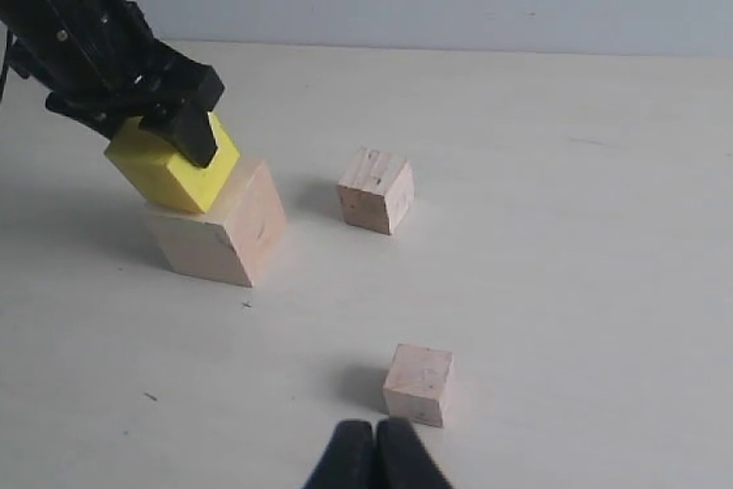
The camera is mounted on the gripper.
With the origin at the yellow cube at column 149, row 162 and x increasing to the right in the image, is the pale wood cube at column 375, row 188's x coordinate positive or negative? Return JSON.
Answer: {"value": "positive"}
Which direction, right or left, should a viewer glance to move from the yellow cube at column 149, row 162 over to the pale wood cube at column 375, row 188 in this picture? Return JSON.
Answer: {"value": "right"}
